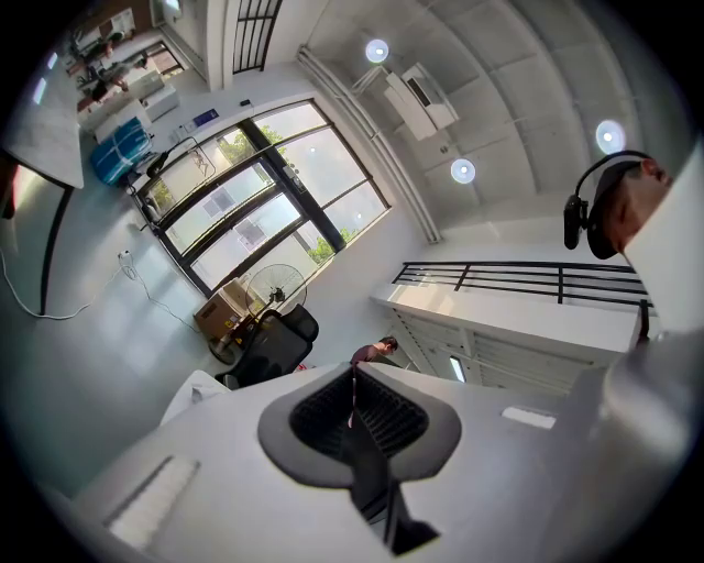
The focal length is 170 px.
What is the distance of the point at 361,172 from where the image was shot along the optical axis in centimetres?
363.6

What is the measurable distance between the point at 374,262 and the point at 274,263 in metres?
2.063

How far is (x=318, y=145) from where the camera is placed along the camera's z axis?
3.082 meters

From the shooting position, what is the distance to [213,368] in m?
1.274

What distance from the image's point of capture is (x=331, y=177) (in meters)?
3.294

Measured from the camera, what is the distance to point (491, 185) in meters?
2.994

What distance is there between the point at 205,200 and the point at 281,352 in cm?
307.2

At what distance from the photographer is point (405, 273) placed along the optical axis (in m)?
3.718

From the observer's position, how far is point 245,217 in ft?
8.498

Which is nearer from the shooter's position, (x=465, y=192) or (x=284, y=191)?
(x=284, y=191)

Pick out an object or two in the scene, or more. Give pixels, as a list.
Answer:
- stick [354,398]

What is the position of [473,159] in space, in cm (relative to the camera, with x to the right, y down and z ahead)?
(291.8, -290.2, 290.5)

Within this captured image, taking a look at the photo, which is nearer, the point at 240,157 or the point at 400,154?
the point at 240,157

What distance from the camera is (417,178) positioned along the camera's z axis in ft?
12.897

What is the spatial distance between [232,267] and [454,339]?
4154 mm

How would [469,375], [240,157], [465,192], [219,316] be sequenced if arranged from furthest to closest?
1. [465,192]
2. [469,375]
3. [240,157]
4. [219,316]

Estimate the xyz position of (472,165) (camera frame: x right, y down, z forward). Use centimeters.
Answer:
(231.9, -222.2, 237.8)

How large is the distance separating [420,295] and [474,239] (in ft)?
6.661
